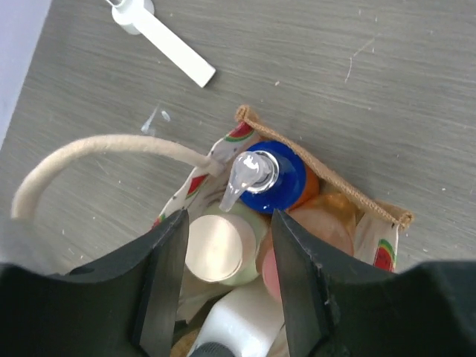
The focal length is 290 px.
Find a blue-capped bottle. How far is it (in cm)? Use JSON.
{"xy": [270, 178], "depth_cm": 19.1}
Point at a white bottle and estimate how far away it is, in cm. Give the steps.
Pixel: (245, 321)
Edge pixels: (211, 310), (272, 344)
Size in pixels = sqrt((272 - 211)^2 + (344 - 310)^2) = 70 px
True size ≈ 4.5 cm
Distance = focal length * true size / size in pixels = 290 * 4.5 / 70 = 18.6 cm
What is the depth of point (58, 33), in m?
0.511
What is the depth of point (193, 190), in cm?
23.7
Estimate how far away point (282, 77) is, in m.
0.359
